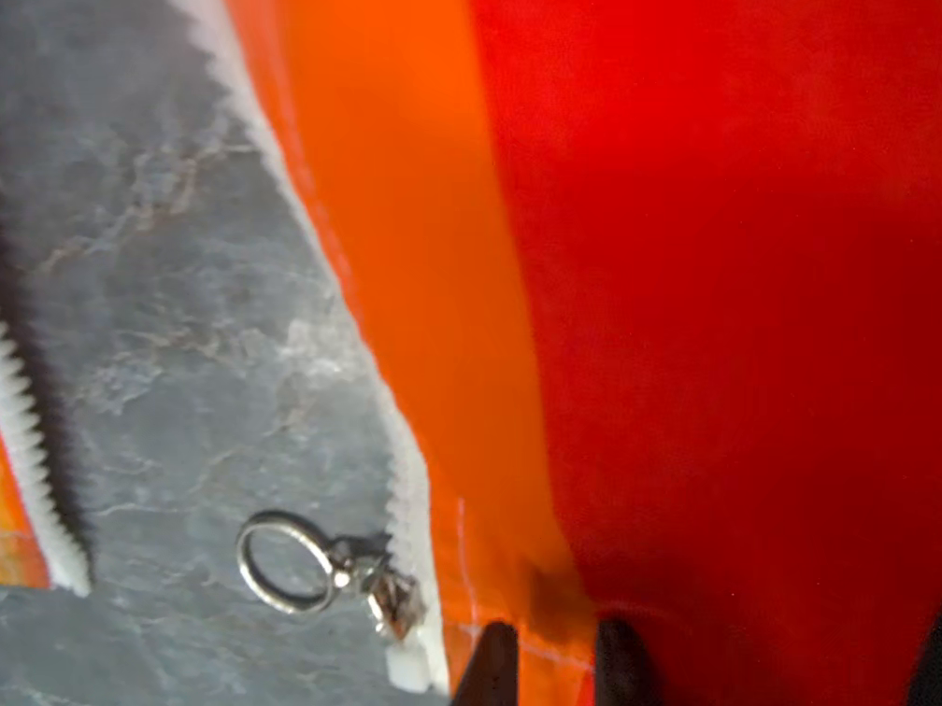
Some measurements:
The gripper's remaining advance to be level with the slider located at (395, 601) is 1.7 cm.
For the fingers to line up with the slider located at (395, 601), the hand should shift 2.7 cm to the left.
